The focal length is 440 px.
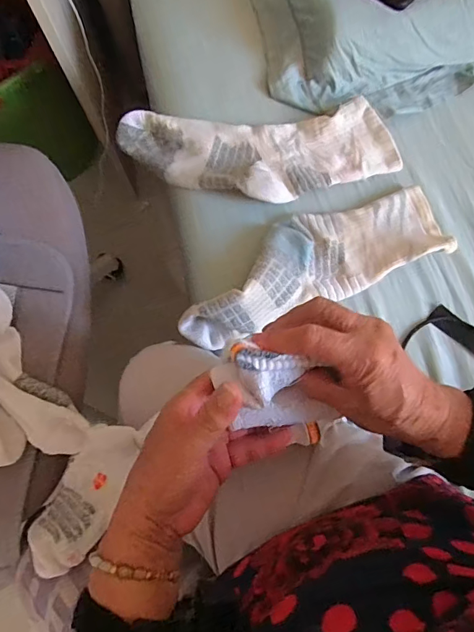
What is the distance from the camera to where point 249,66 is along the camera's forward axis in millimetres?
620

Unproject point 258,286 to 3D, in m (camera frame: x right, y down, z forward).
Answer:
(0.024, -0.032, 0.473)

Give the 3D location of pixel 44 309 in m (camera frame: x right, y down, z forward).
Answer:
(-0.231, -0.008, 0.523)

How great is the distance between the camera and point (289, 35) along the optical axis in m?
0.621

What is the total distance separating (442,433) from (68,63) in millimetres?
739

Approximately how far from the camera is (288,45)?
616mm

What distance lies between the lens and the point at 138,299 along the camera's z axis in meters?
1.038

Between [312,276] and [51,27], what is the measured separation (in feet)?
1.715

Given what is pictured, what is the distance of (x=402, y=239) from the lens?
52.6cm

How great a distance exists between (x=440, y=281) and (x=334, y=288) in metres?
0.139

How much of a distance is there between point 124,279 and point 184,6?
0.560m

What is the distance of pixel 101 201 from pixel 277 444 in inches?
31.92

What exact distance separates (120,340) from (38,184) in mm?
467

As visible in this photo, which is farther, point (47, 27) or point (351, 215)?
point (47, 27)

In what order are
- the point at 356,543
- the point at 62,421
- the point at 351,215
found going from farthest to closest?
the point at 351,215 > the point at 62,421 > the point at 356,543

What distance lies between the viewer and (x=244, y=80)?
615 millimetres

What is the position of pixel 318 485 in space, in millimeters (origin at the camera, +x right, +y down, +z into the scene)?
(72, 149, 386)

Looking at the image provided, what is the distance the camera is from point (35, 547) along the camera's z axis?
0.427 metres

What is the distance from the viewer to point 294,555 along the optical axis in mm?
317

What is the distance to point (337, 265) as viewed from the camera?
1.710 ft

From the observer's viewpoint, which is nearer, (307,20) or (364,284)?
(364,284)

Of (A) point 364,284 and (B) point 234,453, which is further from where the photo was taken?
(A) point 364,284

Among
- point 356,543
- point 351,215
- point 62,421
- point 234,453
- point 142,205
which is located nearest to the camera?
point 356,543
